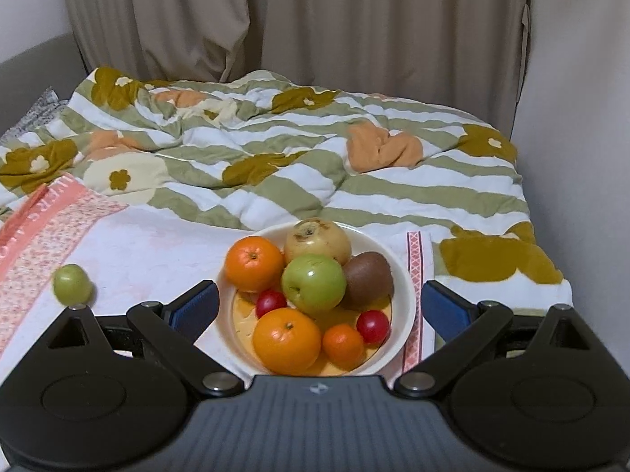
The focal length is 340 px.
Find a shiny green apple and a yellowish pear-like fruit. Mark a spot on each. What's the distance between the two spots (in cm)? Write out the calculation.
Shiny green apple: pixel (313, 283), depth ≈ 27.1 cm
Yellowish pear-like fruit: pixel (318, 240), depth ≈ 32.4 cm
Difference in the image plane ≈ 3.0 cm
Depth difference = 32.4 − 27.1 = 5.3 cm
Straight-line distance = √(difference in the image plane² + depth difference²) = √(3.0² + 5.3²) = 6.1 cm
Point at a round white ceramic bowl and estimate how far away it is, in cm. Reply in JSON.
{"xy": [402, 283], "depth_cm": 32.4}
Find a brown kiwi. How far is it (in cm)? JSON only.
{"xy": [367, 278], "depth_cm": 30.8}
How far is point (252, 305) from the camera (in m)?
0.33
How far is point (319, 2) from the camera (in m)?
1.19
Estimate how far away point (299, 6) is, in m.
1.20
